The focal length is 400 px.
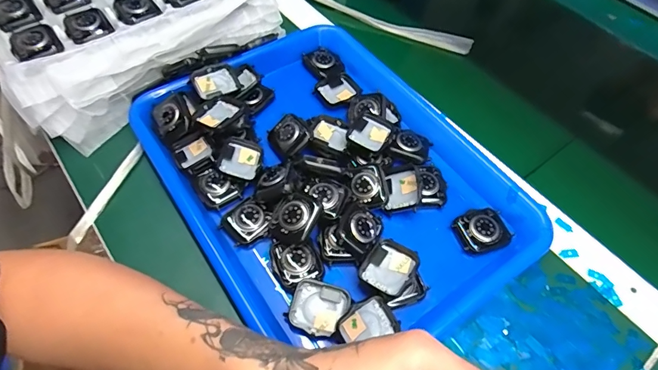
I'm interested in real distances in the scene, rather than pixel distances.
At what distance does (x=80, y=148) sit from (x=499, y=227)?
1.272 feet

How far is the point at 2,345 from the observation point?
0.866ft

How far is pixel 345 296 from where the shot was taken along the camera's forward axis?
31.1 cm

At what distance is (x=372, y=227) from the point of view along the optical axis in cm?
33.0

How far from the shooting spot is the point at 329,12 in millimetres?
540

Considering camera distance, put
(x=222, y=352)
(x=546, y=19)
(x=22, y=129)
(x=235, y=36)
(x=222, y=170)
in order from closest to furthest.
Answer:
(x=222, y=352) → (x=222, y=170) → (x=235, y=36) → (x=22, y=129) → (x=546, y=19)

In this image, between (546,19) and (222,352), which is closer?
(222,352)

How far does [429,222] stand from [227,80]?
0.798 feet

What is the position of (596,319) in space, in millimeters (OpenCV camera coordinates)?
(211, 106, 317)

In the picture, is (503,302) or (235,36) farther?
(235,36)

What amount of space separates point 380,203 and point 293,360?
171 millimetres

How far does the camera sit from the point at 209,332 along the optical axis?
0.749 feet

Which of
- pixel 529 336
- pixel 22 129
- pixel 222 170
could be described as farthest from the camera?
pixel 22 129

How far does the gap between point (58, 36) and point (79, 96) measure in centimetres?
6.4

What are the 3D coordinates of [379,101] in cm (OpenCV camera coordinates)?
(5.0, -8.3, 39.7)

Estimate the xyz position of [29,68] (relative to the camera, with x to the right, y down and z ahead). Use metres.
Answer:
(-0.262, -0.102, 0.351)

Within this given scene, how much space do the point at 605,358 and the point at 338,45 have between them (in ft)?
1.263

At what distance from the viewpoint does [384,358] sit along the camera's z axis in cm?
19.5

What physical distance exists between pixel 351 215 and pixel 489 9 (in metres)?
2.562

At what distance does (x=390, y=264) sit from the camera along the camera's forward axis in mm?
319

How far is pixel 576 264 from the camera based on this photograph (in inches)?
13.47

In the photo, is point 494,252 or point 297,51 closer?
point 494,252

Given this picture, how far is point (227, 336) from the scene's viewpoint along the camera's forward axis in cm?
22.6
